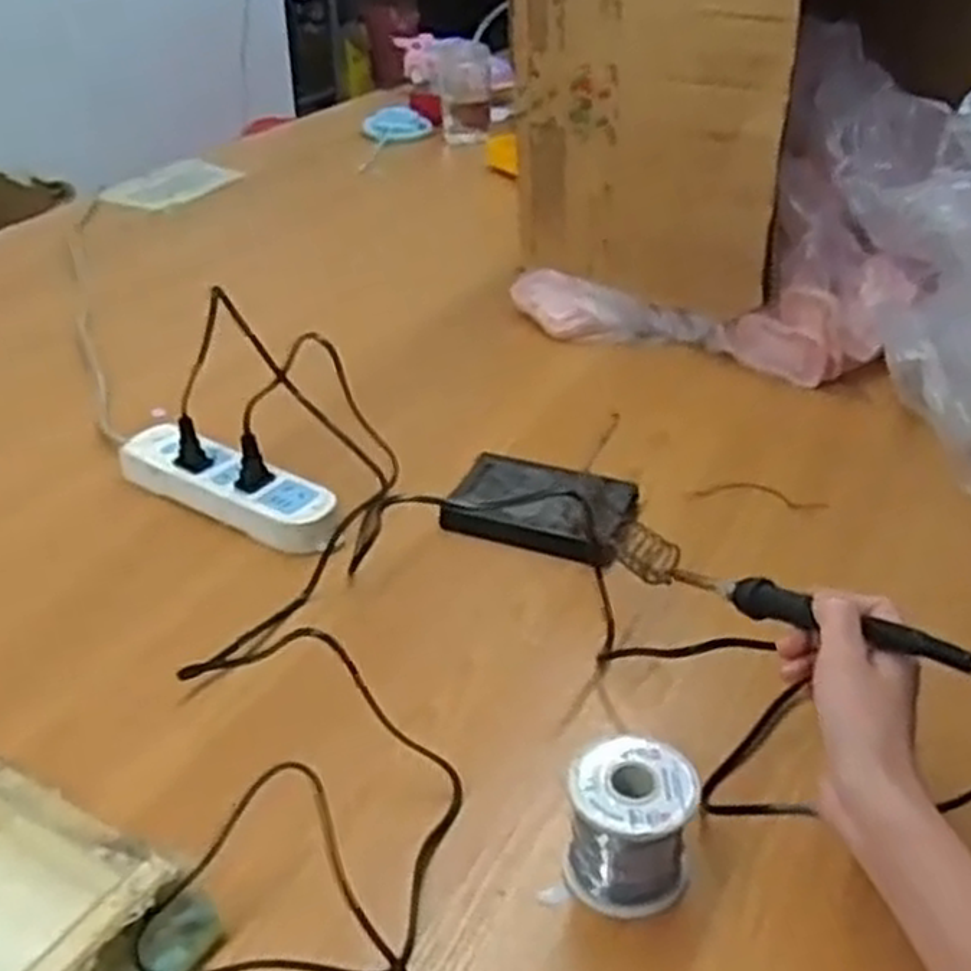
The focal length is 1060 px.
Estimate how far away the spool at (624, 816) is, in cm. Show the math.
Edges: (631, 735), (631, 920)
Physical size ≈ 9.2 cm
Apparent size = 920 - 735 = 185 px
Depth = focal length × physical size / apparent size = 1060 × 9.2 / 185 = 52.7 cm
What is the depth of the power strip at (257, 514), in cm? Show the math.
Edges: (121, 445), (331, 532)
Physical size ≈ 17.0 cm
Apparent size = √((331 - 121)² + (532 - 445)²) = 227 px
Depth = focal length × physical size / apparent size = 1060 × 17.0 / 227 = 79.4 cm
